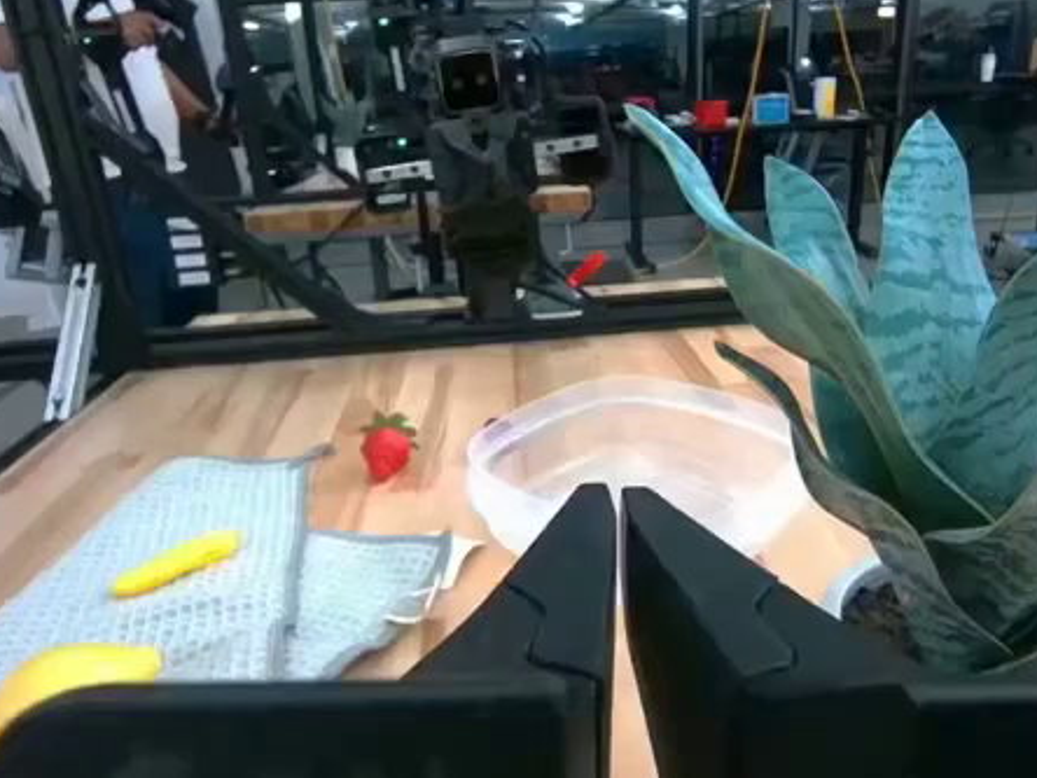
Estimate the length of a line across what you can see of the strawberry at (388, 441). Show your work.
Physical size: about 4.2 cm
Opposite edges: (388, 414), (388, 477)
Apparent size = 477 - 414 = 63 px
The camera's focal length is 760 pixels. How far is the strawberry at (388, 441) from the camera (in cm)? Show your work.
Depth = focal length * physical size / apparent size = 760 * 4.2 / 63 = 50.7 cm
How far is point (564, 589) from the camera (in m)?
0.073
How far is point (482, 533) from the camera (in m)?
0.435
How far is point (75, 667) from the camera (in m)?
0.283
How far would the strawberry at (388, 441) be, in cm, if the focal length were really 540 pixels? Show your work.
Depth = focal length * physical size / apparent size = 540 * 4.2 / 63 = 36.0 cm
